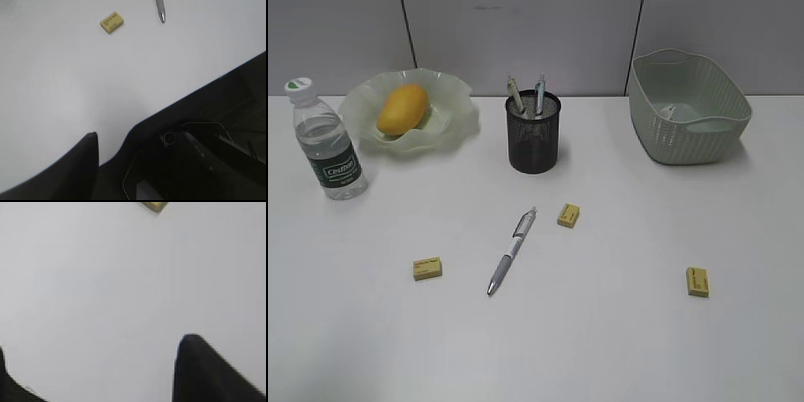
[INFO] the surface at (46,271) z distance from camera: 319 millimeters.
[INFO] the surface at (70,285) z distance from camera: 318 millimeters.
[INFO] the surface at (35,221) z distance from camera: 326 millimeters.
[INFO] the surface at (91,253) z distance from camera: 324 millimeters.
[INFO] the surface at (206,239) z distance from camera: 333 millimeters.
